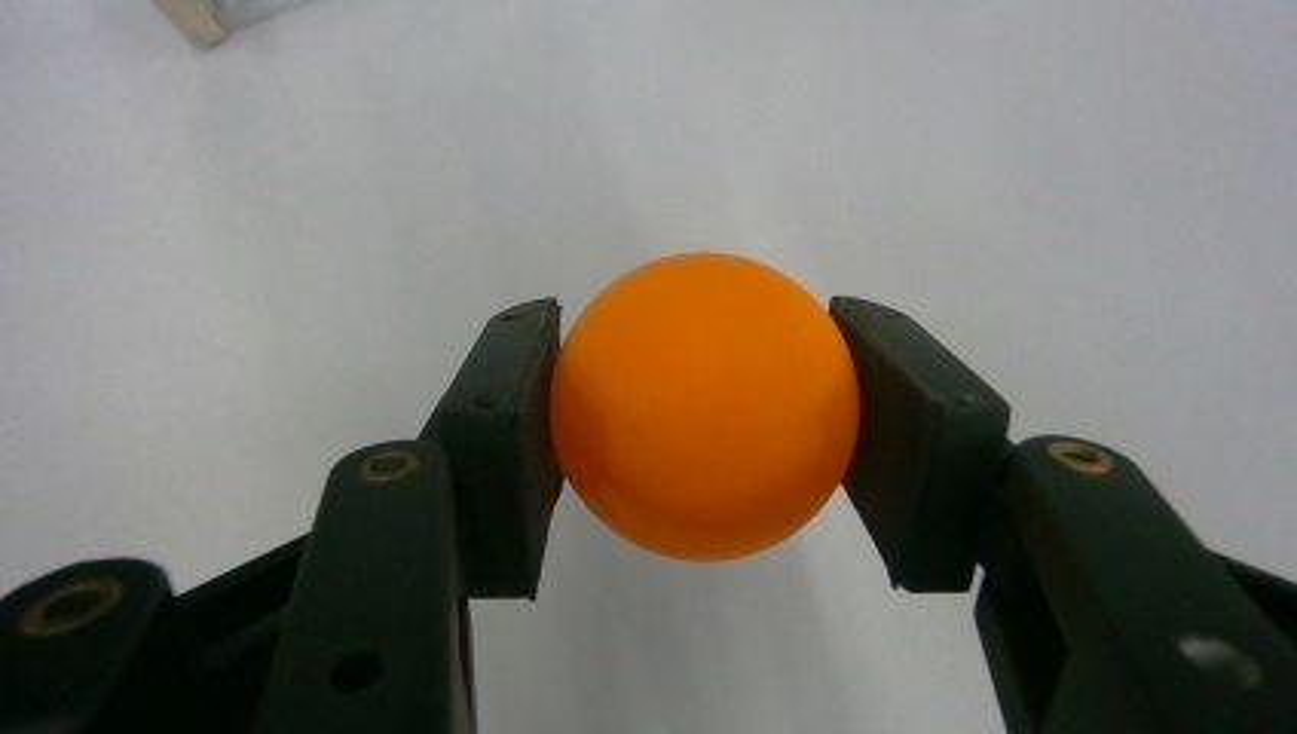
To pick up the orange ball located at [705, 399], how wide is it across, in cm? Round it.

4 cm

